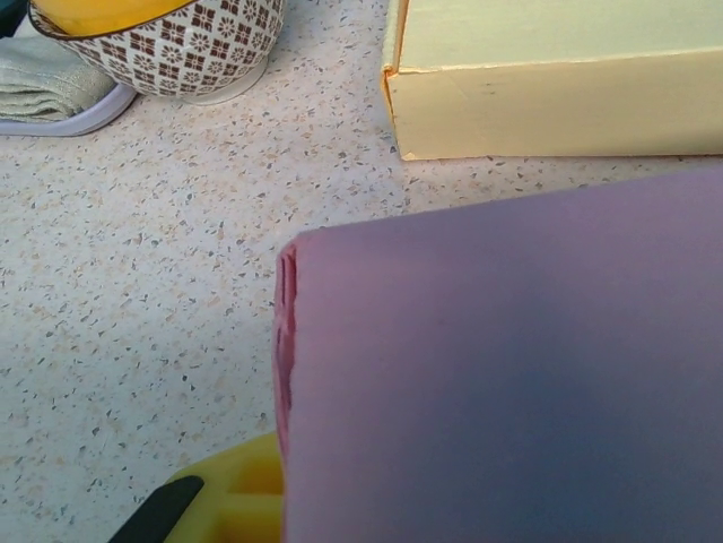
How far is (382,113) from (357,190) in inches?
1.69

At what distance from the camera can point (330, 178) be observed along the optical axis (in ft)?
0.617

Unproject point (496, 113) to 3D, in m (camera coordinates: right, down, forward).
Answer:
(0.048, -0.056, 0.155)

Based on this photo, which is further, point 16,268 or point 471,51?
point 16,268

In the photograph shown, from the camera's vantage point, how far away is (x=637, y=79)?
13.6cm

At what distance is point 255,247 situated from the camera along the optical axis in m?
0.180

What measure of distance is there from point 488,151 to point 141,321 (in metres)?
0.153

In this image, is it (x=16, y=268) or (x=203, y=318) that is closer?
(x=203, y=318)

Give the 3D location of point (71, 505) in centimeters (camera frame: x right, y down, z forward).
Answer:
(-9.7, 7.9, 14.6)

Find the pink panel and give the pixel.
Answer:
(508,373)

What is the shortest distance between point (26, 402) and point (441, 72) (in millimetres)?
196

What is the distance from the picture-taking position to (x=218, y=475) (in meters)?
0.063

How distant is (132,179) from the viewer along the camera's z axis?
21.4 centimetres

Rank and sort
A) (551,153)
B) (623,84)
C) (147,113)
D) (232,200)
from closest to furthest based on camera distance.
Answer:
1. (623,84)
2. (551,153)
3. (232,200)
4. (147,113)

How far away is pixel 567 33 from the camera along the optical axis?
14.0cm

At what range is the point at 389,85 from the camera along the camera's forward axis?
152 mm

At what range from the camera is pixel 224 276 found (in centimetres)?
17.6

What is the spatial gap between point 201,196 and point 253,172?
2.6cm
